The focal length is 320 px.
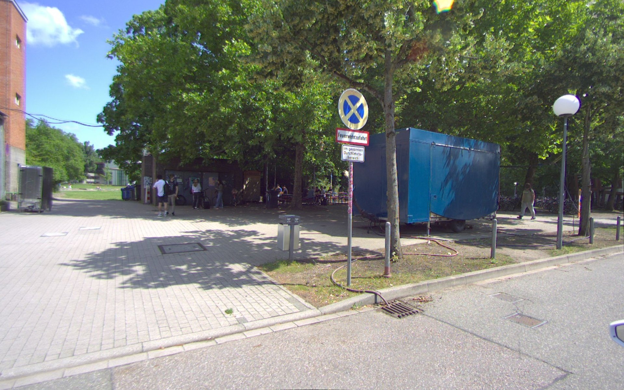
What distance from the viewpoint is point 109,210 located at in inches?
580

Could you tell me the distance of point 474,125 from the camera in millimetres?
14251

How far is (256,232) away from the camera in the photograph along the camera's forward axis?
9078 millimetres

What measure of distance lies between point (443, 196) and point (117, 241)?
897cm

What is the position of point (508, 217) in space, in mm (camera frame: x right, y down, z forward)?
(9916, 973, 16356)

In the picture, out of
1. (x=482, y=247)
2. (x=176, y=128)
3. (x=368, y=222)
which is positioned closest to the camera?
(x=482, y=247)

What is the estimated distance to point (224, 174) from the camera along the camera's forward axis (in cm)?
2264

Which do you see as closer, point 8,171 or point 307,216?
point 307,216

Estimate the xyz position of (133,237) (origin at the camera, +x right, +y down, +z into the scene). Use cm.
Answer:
(-442, 94, 783)

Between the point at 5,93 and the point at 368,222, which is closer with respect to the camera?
the point at 368,222

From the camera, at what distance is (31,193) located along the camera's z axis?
42.9 ft

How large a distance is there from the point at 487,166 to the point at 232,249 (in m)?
8.98

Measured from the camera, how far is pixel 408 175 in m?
8.93

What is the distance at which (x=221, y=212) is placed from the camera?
1489cm

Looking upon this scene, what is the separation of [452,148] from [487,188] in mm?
2336

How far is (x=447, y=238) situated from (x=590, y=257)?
10.7 ft

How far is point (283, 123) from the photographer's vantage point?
39.1 ft

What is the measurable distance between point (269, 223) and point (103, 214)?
7.07 meters

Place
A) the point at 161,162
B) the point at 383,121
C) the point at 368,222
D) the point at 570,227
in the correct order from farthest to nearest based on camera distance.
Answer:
the point at 161,162 → the point at 570,227 → the point at 368,222 → the point at 383,121

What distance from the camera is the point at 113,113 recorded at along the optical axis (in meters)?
25.4

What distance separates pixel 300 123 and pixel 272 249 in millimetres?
5431

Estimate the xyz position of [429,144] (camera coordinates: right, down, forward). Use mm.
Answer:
(3380, -1491, 9433)

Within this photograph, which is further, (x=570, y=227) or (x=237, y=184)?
(x=237, y=184)
